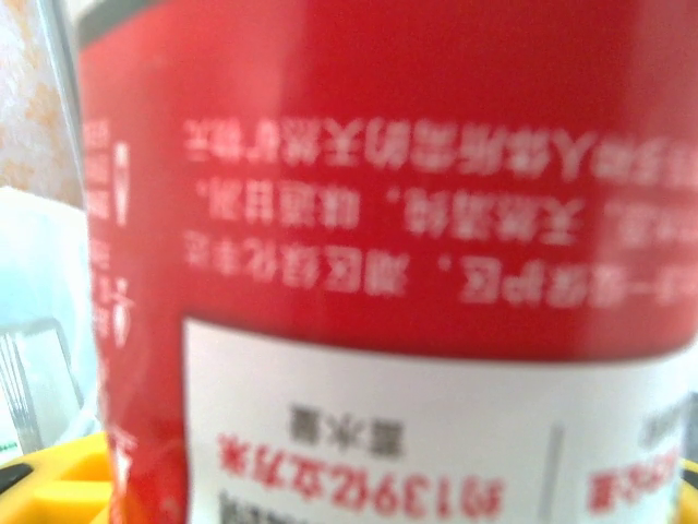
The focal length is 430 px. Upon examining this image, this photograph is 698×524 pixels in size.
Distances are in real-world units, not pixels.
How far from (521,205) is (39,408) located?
0.37 meters

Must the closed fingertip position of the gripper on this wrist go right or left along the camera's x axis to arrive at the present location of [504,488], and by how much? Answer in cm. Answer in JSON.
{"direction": "right", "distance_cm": 1.7}

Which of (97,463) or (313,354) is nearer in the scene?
(313,354)

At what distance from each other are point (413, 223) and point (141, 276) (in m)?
0.03

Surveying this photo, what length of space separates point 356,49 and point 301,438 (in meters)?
0.04

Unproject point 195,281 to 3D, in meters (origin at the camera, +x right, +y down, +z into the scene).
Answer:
(-0.017, 0.002, 0.049)

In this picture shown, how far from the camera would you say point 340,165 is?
0.145ft

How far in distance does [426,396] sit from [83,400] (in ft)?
1.20

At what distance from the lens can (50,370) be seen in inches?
12.40

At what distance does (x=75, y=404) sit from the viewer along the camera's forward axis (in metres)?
0.33

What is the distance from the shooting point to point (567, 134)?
0.04m

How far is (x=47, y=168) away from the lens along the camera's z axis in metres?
0.53

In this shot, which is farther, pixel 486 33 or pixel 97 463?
pixel 97 463

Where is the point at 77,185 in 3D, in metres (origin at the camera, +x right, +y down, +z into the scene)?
(-0.370, -0.108, 0.592)

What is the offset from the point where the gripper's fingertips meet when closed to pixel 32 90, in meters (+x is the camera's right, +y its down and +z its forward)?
(-0.350, -0.228, 0.382)

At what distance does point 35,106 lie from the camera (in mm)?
487

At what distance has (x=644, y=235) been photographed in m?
0.05

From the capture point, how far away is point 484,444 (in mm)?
47

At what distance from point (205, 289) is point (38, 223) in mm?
304

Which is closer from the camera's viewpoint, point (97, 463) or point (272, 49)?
point (272, 49)

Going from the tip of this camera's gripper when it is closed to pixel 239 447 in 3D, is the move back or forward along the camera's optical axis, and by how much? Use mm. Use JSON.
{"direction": "back", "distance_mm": 44}

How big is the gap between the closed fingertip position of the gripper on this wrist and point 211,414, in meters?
0.05

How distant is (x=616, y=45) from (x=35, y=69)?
0.60 m

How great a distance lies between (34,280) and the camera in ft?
1.01

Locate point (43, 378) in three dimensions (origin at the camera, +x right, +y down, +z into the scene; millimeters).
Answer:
(-218, 84, 308)
